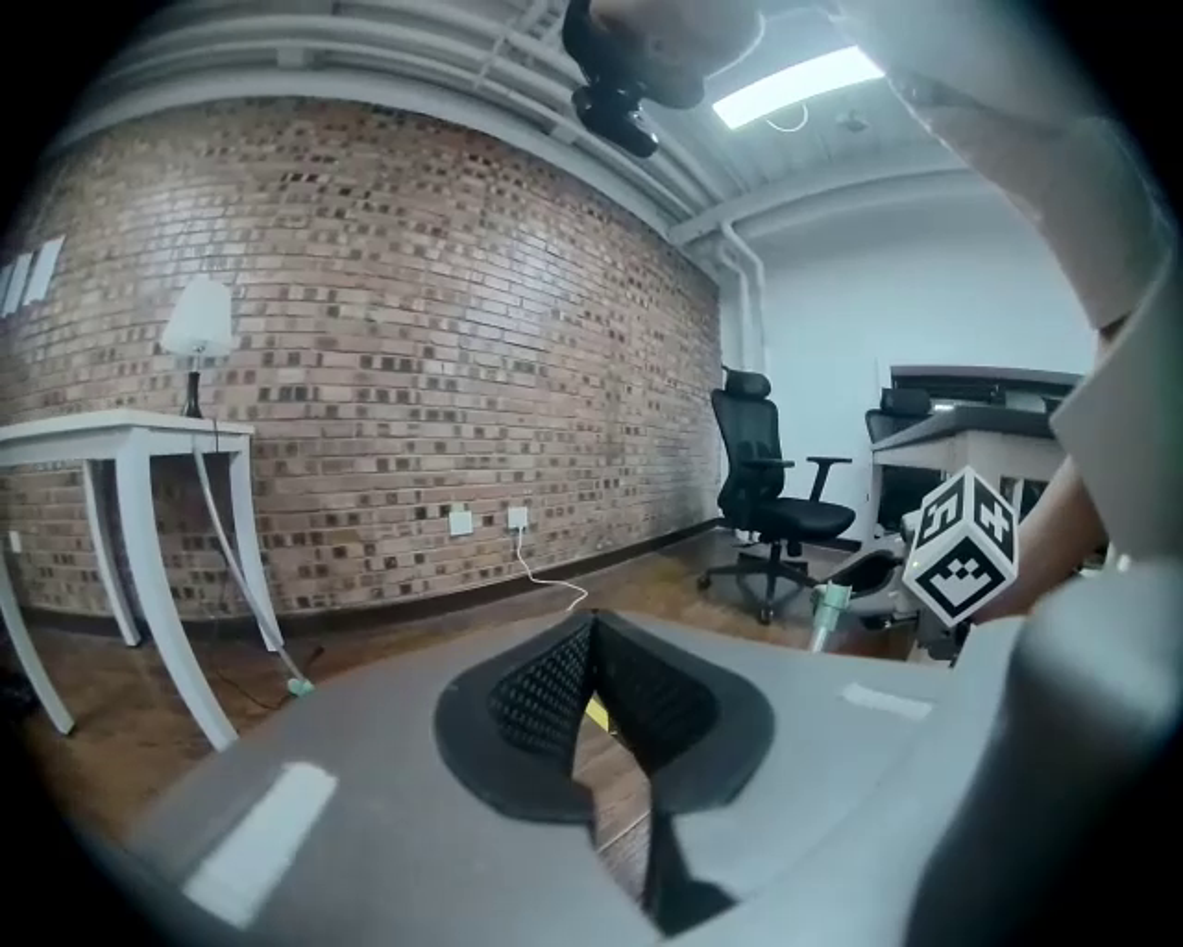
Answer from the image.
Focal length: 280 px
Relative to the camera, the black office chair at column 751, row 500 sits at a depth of 44.9 inches.
